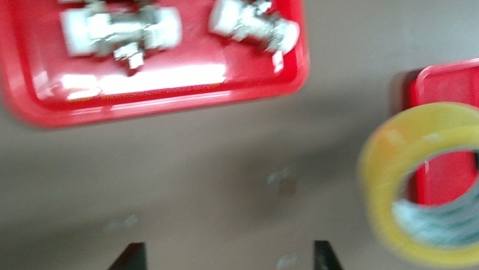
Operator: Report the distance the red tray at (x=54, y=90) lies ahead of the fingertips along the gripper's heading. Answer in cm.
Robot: Something like 15.7 centimetres.
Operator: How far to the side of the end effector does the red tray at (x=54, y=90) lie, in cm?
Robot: Roughly 18.7 centimetres to the left for the red tray at (x=54, y=90).
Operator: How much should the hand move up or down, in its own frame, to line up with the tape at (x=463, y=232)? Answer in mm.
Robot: In the gripper's own frame, the vertical correction needed to align with the tape at (x=463, y=232) is 48 millimetres down.
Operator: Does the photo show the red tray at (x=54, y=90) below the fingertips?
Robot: No.
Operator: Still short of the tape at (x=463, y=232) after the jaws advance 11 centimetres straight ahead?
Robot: Yes
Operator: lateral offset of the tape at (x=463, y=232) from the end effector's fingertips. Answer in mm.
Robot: It's 214 millimetres to the right.
